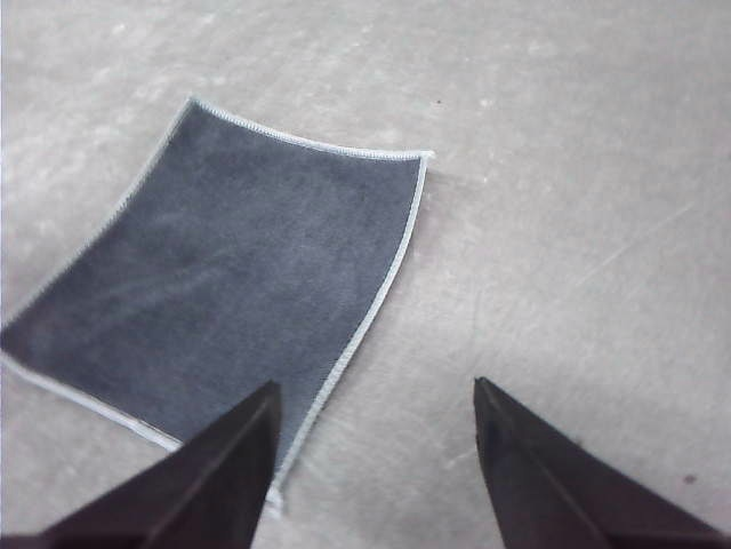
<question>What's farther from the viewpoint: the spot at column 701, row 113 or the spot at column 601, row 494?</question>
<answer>the spot at column 701, row 113</answer>
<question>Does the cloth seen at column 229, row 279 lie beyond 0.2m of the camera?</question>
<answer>yes</answer>
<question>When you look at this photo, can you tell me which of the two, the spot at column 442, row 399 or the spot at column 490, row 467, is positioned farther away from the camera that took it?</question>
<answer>the spot at column 442, row 399</answer>
